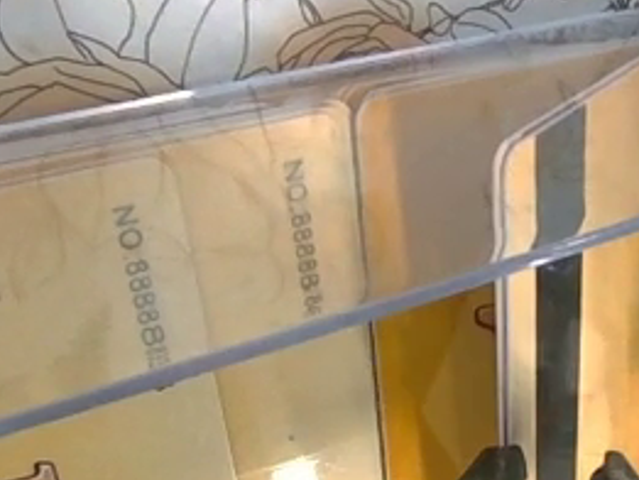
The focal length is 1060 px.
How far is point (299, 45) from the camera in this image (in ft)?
0.493

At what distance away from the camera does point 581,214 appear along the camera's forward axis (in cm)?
12.9

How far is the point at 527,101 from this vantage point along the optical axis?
0.150 m

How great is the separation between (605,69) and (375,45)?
0.113ft

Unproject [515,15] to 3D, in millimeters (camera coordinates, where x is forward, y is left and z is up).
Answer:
(161, -30, 34)

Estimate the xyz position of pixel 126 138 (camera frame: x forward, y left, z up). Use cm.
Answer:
(14.2, 2.3, 1.2)

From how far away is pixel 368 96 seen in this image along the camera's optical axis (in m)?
0.150

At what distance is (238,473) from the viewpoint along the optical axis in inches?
6.18

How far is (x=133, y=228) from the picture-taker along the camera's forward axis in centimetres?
13.9

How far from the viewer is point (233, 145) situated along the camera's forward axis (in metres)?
0.144

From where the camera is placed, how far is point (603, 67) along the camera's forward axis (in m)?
0.156

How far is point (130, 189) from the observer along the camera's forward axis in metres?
0.140

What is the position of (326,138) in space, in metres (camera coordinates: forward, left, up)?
(0.146, -0.002, 0.013)
